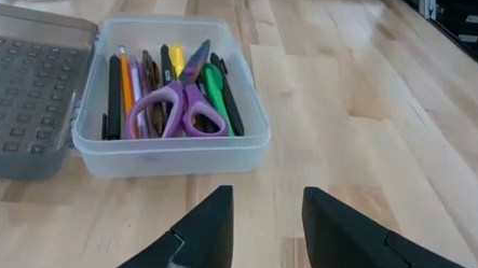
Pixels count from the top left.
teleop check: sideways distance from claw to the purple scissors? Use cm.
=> The left/right displacement of the purple scissors relative to the tool tip is 5.8 centimeters left.
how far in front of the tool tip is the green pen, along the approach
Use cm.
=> Along where the gripper points, the separation between its tips and the green pen is 23.3 centimeters.
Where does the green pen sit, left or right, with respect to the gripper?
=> Compared with the jaws, the green pen is off to the left.
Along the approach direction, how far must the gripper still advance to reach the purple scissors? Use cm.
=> The forward offset of the purple scissors from the gripper's fingertips along the gripper's axis is 19.1 centimeters.
